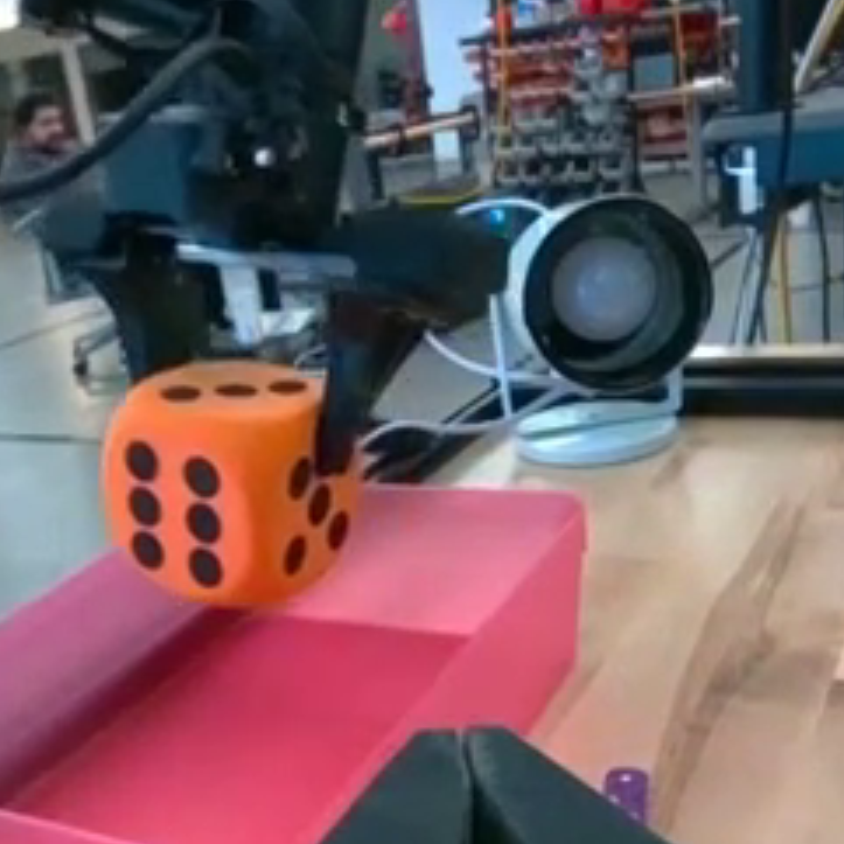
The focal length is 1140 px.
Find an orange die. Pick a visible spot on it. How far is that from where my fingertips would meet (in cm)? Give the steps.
Where the fingertips would meet: pixel (465, 769), depth ≈ 11.0 cm
Orange die: pixel (229, 485), depth ≈ 39.5 cm
Forward = object depth − fingertip depth = 39.5 − 11.0 = 28.5 cm
Right of the fingertips ≈ -5.5 cm
Down from the fingertips ≈ -4.9 cm
Straight-line distance = √(forward² + right² + down²) = √(28.5² + (-5.5)² + (-4.9)²) = 29.4 cm
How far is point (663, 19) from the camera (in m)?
4.431
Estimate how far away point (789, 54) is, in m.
1.162
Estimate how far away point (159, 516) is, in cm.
41.0
